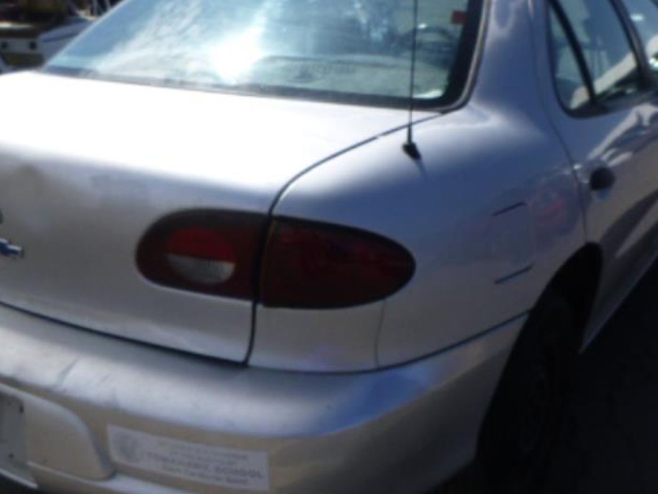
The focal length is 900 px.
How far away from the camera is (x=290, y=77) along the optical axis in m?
2.29

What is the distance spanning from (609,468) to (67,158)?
193 centimetres

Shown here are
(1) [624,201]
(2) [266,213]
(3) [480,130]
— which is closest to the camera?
(2) [266,213]

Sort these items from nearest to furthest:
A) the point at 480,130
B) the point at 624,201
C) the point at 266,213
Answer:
the point at 266,213
the point at 480,130
the point at 624,201

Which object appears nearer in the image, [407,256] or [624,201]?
[407,256]

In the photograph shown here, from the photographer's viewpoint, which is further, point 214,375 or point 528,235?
point 528,235

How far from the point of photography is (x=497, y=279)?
1994mm

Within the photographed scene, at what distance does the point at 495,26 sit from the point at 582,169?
45cm

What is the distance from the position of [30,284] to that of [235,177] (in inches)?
22.5

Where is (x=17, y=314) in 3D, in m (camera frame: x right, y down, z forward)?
(-0.70, 0.15, 2.01)

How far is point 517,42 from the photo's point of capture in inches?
91.8

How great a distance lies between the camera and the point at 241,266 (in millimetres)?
1736

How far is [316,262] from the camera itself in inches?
67.4

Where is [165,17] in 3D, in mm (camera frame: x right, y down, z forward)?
(-496, -697, 2711)

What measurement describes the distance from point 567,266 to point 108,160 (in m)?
1.28

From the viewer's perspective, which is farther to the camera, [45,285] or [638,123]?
[638,123]

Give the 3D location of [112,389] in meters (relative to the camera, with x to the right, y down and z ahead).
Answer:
(-0.43, 0.29, 1.78)

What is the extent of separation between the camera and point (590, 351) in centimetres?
361

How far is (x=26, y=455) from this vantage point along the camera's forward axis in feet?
6.30

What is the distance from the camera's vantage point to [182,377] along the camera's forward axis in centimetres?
177

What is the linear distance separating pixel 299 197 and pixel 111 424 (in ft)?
1.93

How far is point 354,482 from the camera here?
176cm

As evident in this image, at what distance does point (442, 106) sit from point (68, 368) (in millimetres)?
1053
